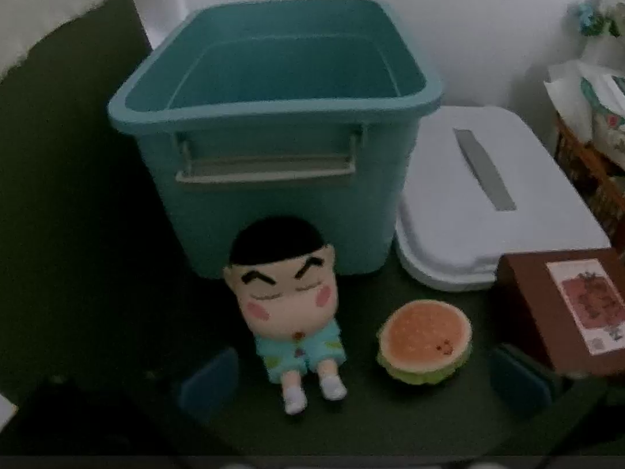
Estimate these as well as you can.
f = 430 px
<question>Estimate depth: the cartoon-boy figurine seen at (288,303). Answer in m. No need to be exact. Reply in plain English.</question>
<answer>The cartoon-boy figurine seen at (288,303) has a depth from the camera of 0.22 meters.</answer>
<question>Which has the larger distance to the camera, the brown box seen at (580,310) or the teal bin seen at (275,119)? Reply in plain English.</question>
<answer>In terms of distance to the camera, between the brown box seen at (580,310) and the teal bin seen at (275,119) the larger belongs to the brown box.</answer>
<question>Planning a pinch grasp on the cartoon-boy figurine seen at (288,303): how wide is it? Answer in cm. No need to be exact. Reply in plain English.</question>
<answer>In reality, the cartoon-boy figurine seen at (288,303) is 5 centimeters wide.</answer>
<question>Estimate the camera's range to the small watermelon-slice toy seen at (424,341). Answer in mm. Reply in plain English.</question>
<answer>The distance between the lens and the small watermelon-slice toy seen at (424,341) is 248 millimeters.</answer>
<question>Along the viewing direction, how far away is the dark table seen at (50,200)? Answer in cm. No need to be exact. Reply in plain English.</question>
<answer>Seen from the camera, the dark table seen at (50,200) lies at a depth of 21 centimeters.</answer>
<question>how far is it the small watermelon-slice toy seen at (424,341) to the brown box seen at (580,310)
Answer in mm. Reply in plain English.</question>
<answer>The segment joining the small watermelon-slice toy seen at (424,341) and the brown box seen at (580,310) has a length of 108 millimeters.</answer>
